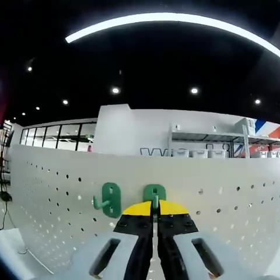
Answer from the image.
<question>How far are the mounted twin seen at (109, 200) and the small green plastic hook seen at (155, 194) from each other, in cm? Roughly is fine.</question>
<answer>Estimated: 6 centimeters.</answer>
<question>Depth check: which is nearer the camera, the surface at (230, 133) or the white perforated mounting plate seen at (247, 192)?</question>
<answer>The nearer one is the white perforated mounting plate seen at (247, 192).</answer>
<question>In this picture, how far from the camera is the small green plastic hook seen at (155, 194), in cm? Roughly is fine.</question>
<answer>Roughly 13 centimeters.</answer>
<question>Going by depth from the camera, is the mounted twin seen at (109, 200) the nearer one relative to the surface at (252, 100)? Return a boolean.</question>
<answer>True</answer>
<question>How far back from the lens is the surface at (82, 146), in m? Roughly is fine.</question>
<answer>Roughly 3.46 meters from the viewpoint.</answer>
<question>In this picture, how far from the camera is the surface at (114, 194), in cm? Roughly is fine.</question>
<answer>The depth is 13 centimeters.</answer>
